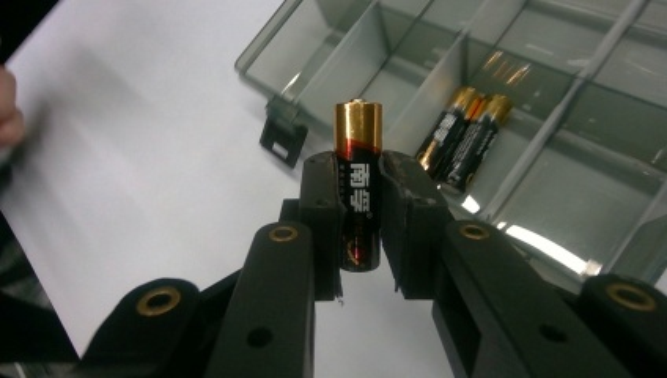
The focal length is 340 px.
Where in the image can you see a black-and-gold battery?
(359, 180)
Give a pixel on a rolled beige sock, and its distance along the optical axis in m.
not in frame
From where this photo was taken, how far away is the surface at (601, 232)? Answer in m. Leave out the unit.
0.14
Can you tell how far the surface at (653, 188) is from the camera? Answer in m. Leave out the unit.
0.14
